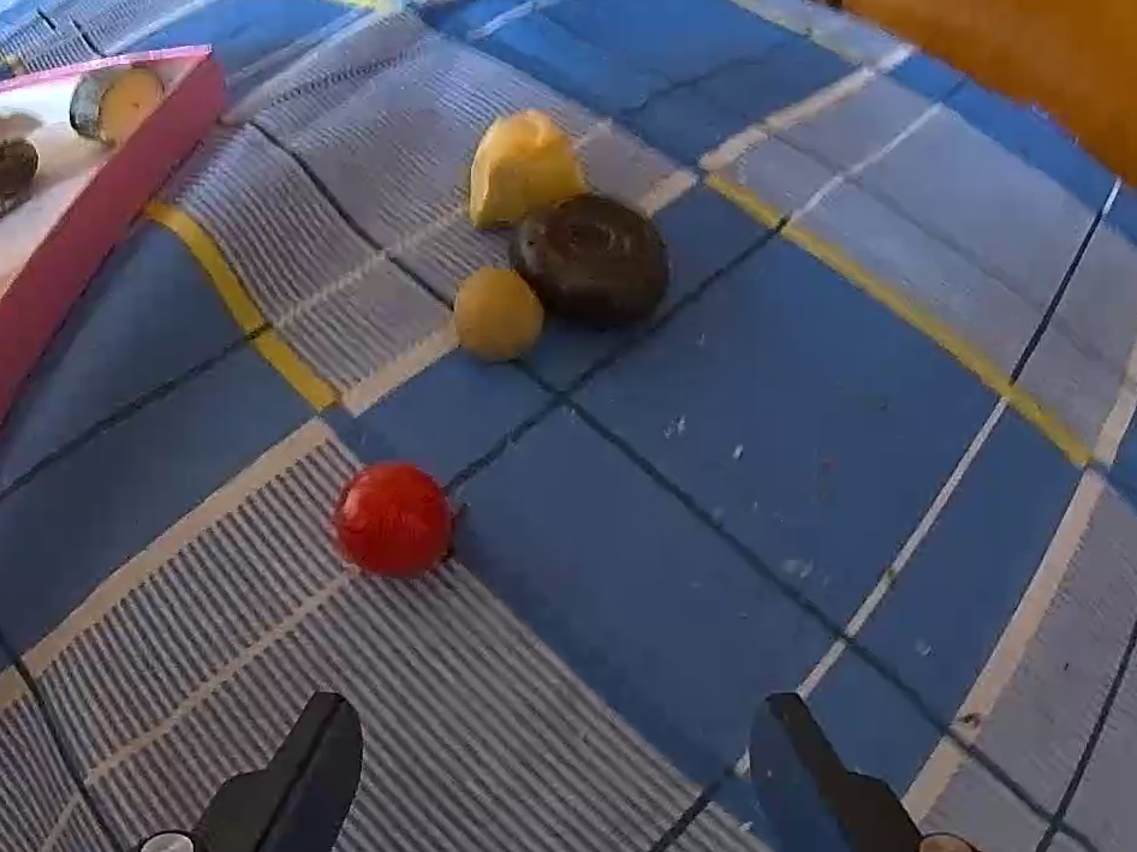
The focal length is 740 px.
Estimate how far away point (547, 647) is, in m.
0.163
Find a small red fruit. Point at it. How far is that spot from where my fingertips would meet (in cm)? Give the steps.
Where the fingertips would meet: at (561, 708), depth ≈ 12.9 cm
Small red fruit: at (392, 514), depth ≈ 15.5 cm
Forward = object depth − fingertip depth = 15.5 − 12.9 = 2.6 cm
Right of the fingertips ≈ -3.6 cm
Down from the fingertips ≈ -3.4 cm
Total distance = √(forward² + right² + down²) = √(2.6² + (-3.6)² + (-3.4)²) = 5.6 cm
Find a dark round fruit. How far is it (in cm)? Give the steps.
Location: (593, 260)
Edge pixels: (516, 234), (667, 285)
Apparent span = √((667 − 516)² + (285 − 234)²) = 159 px
True span ≈ 4.4 cm
Distance = focal length × true span ÷ apparent span = 740 × 4.4 ÷ 159 = 20.5 cm
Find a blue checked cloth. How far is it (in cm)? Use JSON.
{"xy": [953, 444], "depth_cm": 19.4}
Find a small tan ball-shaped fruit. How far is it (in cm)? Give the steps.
Location: (499, 314)
Edge pixels: (499, 268), (499, 361)
Apparent span = 361 − 268 = 93 px
True span ≈ 2.5 cm
Distance = focal length × true span ÷ apparent span = 740 × 2.5 ÷ 93 = 19.9 cm
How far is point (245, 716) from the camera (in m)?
0.150
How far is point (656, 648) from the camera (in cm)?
16.4
